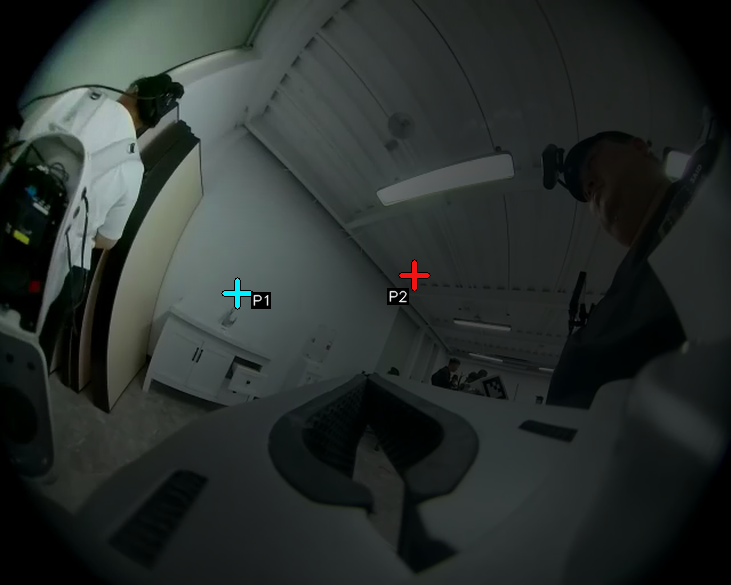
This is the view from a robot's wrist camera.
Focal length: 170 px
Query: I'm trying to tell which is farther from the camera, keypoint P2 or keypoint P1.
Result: Keypoint P2 lies farther out.
